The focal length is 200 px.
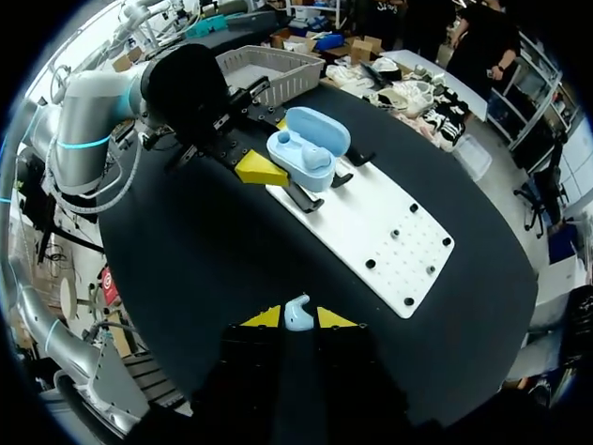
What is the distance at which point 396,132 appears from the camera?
0.355 m

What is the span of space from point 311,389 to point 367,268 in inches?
7.63

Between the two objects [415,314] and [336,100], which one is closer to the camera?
[415,314]

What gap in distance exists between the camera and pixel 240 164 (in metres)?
0.135

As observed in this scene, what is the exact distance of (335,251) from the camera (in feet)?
0.876

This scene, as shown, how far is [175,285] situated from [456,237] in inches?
19.10

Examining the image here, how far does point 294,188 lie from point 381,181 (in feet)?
0.484

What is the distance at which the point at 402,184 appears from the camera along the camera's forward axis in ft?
1.008

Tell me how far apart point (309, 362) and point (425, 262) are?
0.224 meters

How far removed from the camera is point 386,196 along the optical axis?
29.1cm

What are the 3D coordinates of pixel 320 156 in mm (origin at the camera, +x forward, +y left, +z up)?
(114, -14, 40)

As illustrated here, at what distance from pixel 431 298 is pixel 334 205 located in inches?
8.32

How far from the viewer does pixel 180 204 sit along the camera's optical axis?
0.321 m

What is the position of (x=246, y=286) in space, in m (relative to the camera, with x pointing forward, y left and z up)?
(0.263, 0.071, -0.090)

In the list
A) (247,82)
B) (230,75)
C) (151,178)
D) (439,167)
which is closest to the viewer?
(439,167)

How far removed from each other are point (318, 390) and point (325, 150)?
0.954ft

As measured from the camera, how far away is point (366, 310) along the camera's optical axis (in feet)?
0.787

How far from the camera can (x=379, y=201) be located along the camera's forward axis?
0.947 feet

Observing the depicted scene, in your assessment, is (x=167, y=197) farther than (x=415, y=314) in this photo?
Yes

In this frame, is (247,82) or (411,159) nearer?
(411,159)

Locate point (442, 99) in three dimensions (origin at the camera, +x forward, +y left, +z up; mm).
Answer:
(693, -778, 684)

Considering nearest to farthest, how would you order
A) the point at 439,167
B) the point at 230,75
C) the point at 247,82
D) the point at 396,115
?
the point at 439,167 < the point at 247,82 < the point at 230,75 < the point at 396,115

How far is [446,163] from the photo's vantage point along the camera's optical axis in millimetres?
323
